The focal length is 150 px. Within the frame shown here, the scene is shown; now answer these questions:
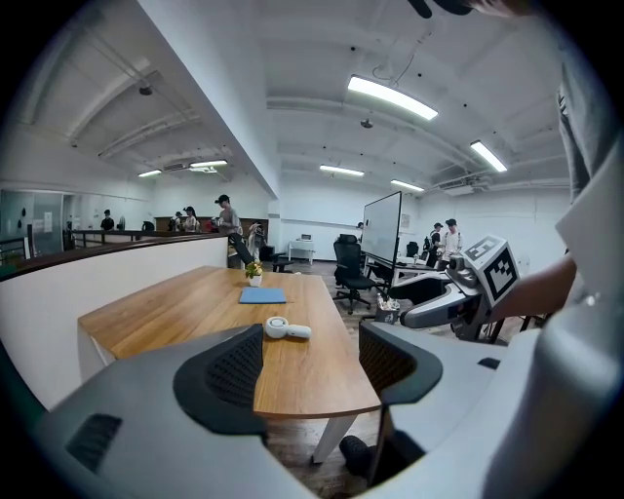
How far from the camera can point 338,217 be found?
5206 millimetres

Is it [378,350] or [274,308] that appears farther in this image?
[274,308]

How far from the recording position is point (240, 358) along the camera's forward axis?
0.06 metres

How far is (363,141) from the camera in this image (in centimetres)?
308.8

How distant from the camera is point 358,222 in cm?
526.7

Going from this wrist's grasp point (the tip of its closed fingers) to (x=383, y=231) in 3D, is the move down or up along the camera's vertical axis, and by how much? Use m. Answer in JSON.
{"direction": "up", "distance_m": 0.333}

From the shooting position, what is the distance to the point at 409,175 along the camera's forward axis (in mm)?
4206

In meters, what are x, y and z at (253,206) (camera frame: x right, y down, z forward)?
(-2.120, -1.631, 5.045)

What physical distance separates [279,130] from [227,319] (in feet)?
13.21

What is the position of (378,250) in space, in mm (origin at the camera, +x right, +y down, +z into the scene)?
(1009, 3, 2124)

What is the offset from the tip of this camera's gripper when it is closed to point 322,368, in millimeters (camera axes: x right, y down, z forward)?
(18, 249, 207)

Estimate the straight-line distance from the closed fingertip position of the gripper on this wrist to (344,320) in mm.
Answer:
2012

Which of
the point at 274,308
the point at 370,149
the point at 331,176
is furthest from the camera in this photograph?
the point at 331,176

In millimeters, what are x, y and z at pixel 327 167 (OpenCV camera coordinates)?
(396, -2232, 3606)

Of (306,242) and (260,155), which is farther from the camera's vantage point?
(306,242)

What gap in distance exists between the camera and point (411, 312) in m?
0.16

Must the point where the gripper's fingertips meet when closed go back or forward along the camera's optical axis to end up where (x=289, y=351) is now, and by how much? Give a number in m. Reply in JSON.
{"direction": "forward", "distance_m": 0.262}

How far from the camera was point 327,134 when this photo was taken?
3.00m

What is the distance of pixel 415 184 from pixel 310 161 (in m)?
3.88

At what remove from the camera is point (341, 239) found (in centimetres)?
254.0

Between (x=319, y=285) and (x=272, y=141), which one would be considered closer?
(x=319, y=285)

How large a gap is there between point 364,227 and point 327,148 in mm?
2628

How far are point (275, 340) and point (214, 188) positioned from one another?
624.4 cm

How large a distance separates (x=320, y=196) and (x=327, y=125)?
2.54 meters

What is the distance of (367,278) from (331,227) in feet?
10.55

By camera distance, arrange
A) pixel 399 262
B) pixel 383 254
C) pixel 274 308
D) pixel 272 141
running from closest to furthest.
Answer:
pixel 274 308 → pixel 383 254 → pixel 399 262 → pixel 272 141

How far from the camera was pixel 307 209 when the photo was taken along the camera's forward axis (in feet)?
16.75
